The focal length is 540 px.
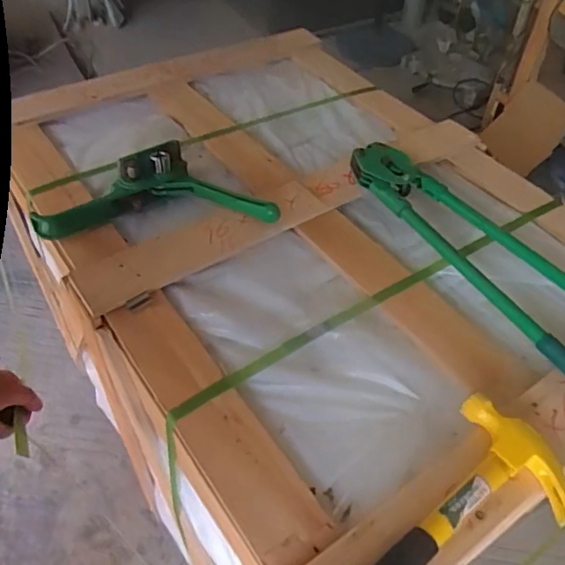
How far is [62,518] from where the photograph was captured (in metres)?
1.35

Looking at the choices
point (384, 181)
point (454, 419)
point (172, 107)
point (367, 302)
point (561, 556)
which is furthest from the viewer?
point (561, 556)

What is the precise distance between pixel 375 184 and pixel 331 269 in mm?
162

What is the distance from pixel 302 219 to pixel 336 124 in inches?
11.91

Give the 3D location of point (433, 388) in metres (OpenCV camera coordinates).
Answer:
(0.183, 0.128, 0.655)

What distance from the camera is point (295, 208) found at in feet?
2.77

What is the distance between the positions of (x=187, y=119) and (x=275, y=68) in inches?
12.49

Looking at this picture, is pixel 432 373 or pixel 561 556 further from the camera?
pixel 561 556

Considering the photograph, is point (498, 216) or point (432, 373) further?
point (498, 216)

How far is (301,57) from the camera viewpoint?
124.4 cm

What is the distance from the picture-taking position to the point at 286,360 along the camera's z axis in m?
0.66

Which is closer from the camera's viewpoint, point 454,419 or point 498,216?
point 454,419

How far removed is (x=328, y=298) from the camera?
74.5 cm

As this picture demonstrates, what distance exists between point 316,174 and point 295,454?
0.50 m

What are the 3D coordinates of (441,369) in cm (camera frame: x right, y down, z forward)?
(19.9, 10.9, 67.8)

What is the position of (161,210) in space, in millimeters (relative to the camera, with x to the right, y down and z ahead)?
(-191, -114, 855)

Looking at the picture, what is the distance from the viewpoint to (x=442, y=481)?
551mm

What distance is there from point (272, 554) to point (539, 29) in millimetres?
2126

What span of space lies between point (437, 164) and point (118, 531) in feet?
3.65

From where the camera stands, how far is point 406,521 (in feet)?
1.67

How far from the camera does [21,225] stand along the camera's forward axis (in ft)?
3.70

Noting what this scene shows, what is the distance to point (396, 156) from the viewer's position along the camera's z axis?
0.89 meters

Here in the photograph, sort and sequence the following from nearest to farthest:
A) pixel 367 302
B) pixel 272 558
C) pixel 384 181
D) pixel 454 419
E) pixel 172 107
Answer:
pixel 272 558, pixel 454 419, pixel 367 302, pixel 384 181, pixel 172 107
